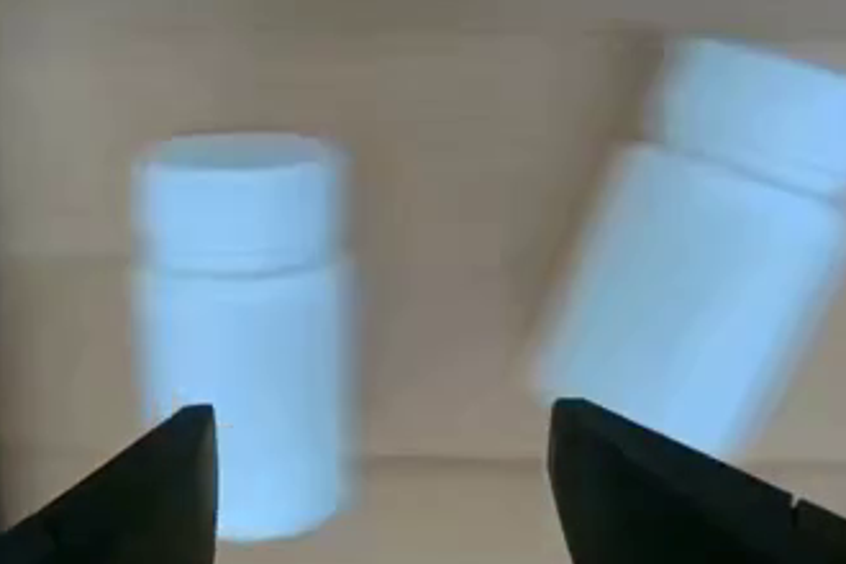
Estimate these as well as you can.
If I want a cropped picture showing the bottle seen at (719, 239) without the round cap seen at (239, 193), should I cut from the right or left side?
Left.
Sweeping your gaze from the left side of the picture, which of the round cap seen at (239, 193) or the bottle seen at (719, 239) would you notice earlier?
The round cap.
